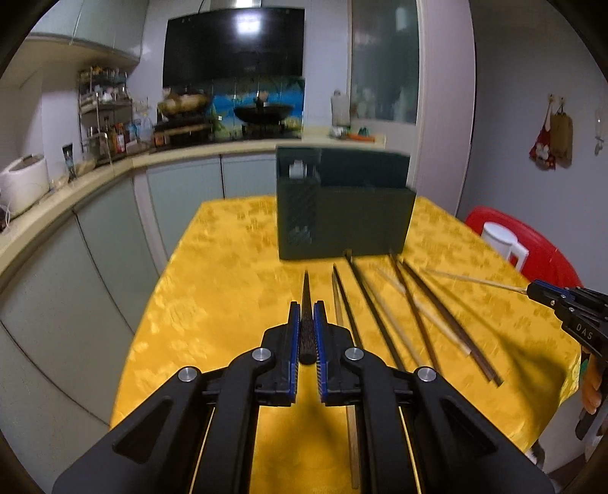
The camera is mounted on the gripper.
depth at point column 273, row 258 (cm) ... 36.6
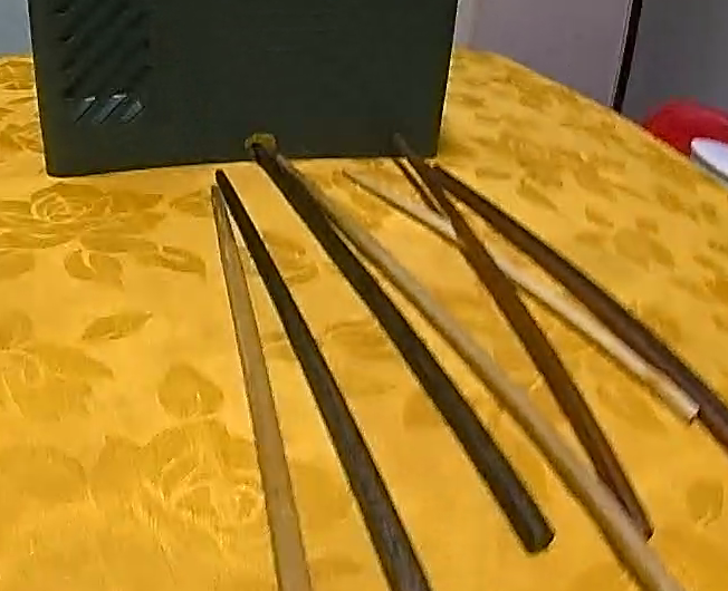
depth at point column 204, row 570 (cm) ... 13.9
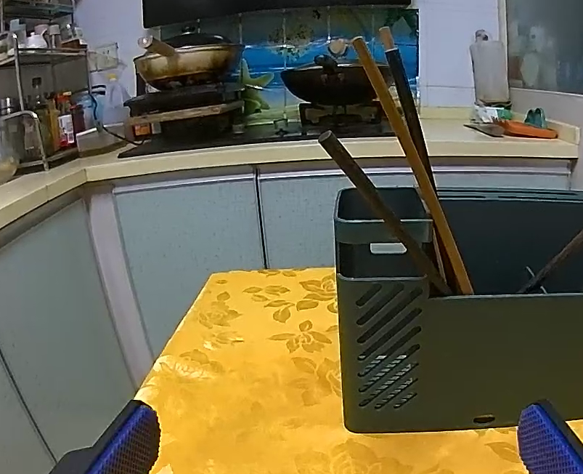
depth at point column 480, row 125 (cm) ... 110.7
